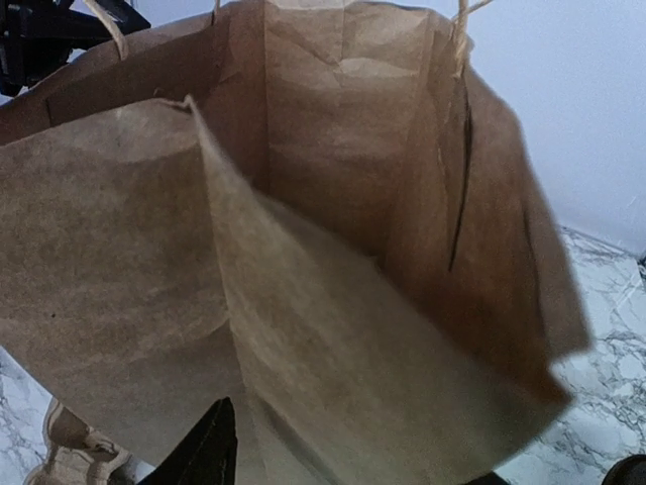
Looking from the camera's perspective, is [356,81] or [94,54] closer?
[94,54]

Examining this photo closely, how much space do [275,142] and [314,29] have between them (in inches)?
4.03

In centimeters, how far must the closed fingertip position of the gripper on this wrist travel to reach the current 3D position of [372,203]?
23.8

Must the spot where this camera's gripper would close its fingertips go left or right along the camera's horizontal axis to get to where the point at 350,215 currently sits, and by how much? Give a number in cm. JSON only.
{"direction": "right", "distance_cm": 3.2}

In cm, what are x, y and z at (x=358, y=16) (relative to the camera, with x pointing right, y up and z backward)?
(3.2, 16.1, -21.6)

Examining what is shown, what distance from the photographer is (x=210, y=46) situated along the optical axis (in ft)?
0.528

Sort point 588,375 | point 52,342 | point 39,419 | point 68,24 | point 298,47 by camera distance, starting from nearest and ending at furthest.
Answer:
1. point 52,342
2. point 68,24
3. point 298,47
4. point 39,419
5. point 588,375

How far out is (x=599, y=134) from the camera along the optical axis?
1.365 feet

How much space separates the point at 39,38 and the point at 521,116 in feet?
1.973

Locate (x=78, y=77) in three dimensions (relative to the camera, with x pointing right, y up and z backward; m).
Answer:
(-0.074, 0.051, -0.083)

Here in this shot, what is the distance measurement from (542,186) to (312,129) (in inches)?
18.39

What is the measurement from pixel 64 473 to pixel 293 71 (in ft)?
1.244

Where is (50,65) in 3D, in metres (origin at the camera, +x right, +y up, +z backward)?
(-0.167, 0.110, -0.156)

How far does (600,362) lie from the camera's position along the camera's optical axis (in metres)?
0.318

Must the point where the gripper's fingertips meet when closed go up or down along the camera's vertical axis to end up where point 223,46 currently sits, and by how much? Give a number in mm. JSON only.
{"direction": "up", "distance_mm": 164}

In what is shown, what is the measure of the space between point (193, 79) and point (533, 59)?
50.4 cm

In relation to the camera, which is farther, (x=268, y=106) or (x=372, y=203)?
(x=372, y=203)

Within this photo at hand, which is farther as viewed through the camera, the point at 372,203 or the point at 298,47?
the point at 372,203

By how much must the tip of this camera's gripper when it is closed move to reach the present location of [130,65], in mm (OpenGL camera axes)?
(-70, 117, -13)

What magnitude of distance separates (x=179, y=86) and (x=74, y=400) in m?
0.135

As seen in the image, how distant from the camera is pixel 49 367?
2.87 inches

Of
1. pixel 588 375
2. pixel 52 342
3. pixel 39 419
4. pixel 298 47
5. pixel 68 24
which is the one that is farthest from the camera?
pixel 588 375

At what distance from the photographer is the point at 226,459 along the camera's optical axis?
0.081 meters

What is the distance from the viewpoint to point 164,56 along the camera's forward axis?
0.123m

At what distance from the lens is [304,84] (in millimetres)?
255

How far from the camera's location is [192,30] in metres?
0.137

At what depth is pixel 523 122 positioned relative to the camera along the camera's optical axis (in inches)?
18.66
